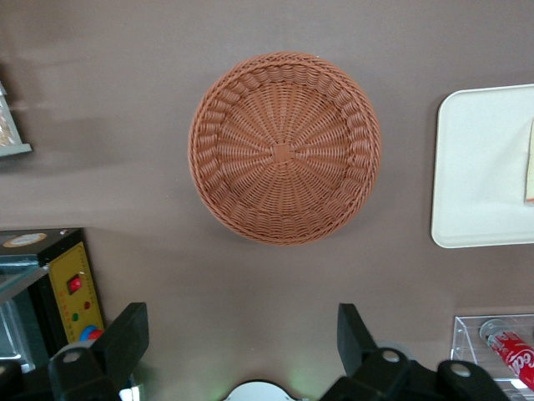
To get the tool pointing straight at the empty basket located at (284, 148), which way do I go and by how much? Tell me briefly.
That's 1.5 inches to the right and 3.2 inches up.
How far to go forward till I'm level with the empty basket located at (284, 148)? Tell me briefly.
Roughly 15.2 inches ahead of the tips.
